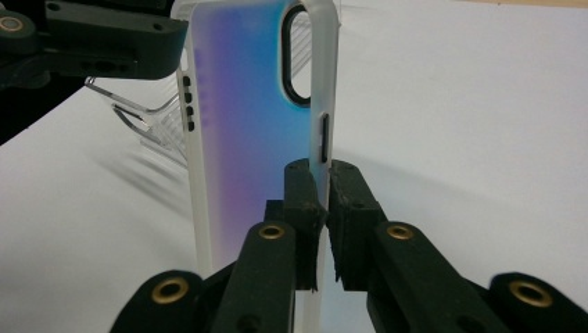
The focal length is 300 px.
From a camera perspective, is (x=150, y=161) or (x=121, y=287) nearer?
(x=121, y=287)

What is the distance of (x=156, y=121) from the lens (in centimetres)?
20.7

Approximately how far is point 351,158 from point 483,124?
0.104m

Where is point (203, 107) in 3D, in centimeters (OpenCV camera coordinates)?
(-3.4, -2.2, 11.2)

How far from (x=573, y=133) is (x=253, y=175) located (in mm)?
232

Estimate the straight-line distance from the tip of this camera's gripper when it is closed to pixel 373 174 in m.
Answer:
0.121

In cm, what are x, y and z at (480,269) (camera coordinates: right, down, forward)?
(10.6, 5.9, 17.0)

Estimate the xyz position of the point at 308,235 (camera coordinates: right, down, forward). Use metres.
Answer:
(0.004, 0.017, 0.075)

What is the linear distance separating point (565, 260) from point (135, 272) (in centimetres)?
26.5

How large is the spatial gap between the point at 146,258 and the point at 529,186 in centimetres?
26.5

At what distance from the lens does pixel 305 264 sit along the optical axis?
0.076 meters

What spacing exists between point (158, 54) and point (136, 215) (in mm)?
175

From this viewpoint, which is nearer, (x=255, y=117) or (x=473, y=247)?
(x=255, y=117)

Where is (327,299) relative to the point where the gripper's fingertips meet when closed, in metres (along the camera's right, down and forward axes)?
(0.011, 0.071, 0.064)

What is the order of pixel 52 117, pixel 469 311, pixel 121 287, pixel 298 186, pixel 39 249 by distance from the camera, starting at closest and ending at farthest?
pixel 469 311 → pixel 298 186 → pixel 121 287 → pixel 39 249 → pixel 52 117

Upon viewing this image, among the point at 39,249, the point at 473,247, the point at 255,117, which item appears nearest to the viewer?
the point at 255,117

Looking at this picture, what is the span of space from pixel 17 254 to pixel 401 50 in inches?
15.13

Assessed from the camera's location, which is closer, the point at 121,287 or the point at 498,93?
the point at 121,287

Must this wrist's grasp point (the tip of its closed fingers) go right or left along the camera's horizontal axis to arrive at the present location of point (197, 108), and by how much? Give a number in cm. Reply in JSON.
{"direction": "left", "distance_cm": 4.5}

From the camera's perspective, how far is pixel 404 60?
0.966ft

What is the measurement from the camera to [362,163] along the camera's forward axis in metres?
0.230

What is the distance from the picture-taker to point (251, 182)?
4.87 inches

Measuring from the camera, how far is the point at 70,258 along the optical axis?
227 millimetres

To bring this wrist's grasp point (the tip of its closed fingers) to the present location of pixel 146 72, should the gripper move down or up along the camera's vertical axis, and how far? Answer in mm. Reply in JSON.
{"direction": "up", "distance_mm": 40}

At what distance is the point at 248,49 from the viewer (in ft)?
0.322

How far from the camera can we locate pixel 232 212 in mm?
137

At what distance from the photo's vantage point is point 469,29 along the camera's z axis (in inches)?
11.98
